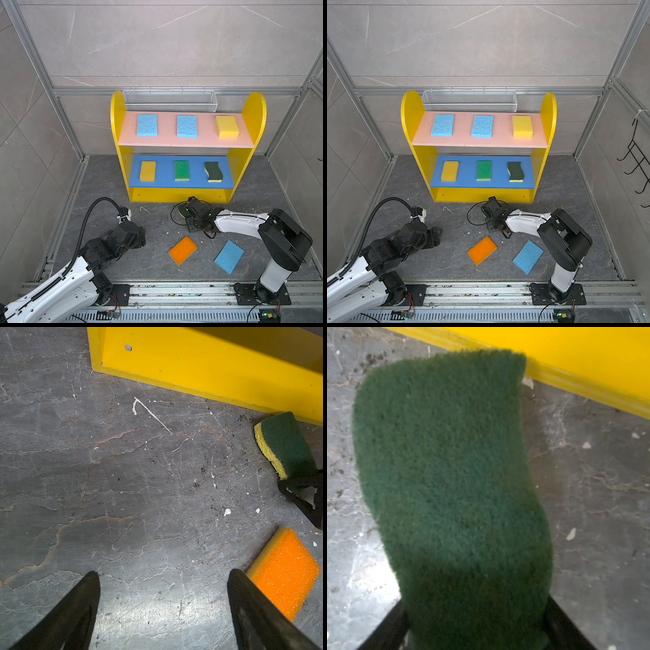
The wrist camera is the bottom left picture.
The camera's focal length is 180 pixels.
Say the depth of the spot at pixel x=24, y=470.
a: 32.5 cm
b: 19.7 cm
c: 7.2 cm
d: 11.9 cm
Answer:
b
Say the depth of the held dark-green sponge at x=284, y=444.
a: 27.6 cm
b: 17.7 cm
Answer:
a
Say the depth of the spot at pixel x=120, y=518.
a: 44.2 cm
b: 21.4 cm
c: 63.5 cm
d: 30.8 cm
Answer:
b
